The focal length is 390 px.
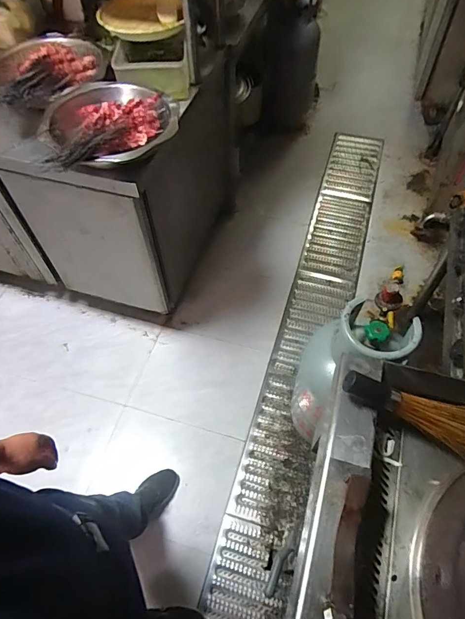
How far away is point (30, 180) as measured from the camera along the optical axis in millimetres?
1192

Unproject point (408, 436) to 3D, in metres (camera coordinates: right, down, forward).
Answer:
(0.333, 0.244, 0.722)

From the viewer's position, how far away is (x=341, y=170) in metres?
2.434

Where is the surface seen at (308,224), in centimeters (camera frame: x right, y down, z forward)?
(40.8, -44.5, 214.8)

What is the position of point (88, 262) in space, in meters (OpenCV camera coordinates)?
(-0.536, -0.167, 1.463)

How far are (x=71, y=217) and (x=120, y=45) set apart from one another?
0.588m

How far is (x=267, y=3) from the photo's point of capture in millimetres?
1911

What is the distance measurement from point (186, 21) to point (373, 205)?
4.535 feet

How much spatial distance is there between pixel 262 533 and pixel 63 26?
1948 mm

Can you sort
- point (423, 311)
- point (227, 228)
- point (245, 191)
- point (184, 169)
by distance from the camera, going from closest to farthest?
point (184, 169)
point (423, 311)
point (227, 228)
point (245, 191)

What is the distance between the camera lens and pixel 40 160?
1070mm

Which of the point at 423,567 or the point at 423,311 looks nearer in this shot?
the point at 423,567

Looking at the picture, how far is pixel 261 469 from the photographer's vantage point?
138.0 cm

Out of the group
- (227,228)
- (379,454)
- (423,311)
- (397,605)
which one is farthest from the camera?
(227,228)

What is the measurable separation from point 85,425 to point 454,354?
1.275 metres

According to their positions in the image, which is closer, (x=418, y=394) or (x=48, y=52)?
(x=418, y=394)

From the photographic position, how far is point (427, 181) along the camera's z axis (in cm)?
236.1

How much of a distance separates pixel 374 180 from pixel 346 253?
2.082 feet

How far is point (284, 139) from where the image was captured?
247.5cm

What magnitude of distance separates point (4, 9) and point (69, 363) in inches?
50.53

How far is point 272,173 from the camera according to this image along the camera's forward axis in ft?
8.057

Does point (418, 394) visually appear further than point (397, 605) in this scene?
Yes

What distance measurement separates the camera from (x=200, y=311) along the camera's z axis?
1763 millimetres
